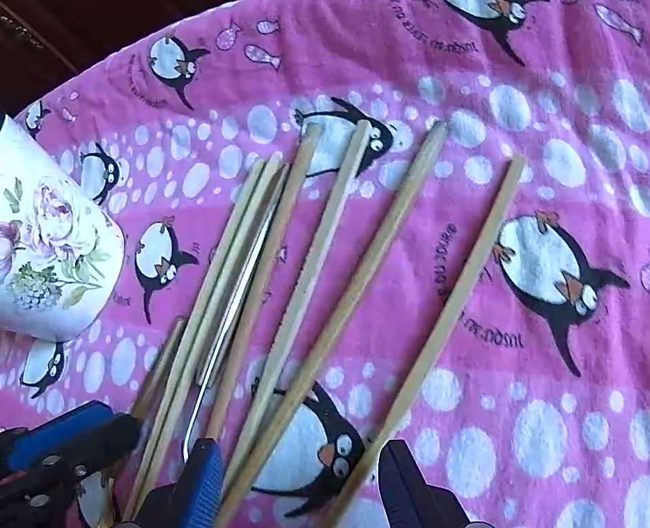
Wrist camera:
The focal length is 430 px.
the surface at (312,85) depth estimate (mm) ... 220
Euclidean distance the surface at (468,87) to the surface at (312,85) (mm) ... 82
direct distance the surface at (120,493)–the surface at (407,4) (mm) ... 277
lens-to-surface at (468,87) distance (mm) ... 185
distant one of the surface at (459,426), the surface at (120,493) ... surface at (120,493)
the surface at (629,167) distance from viewpoint (mm) ... 147
the surface at (45,352) depth (from camera) (mm) ... 234
the surface at (407,4) depth from viewpoint (mm) ... 187
